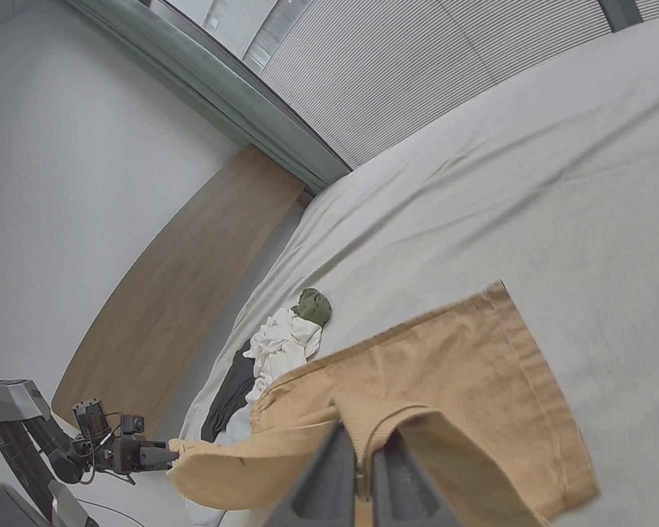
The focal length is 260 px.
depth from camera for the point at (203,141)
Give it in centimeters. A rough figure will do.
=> 127 cm
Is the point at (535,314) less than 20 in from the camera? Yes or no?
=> yes
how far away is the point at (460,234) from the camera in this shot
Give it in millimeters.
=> 380 mm
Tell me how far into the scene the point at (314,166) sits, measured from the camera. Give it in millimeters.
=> 1330 mm
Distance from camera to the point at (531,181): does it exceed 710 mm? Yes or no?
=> no
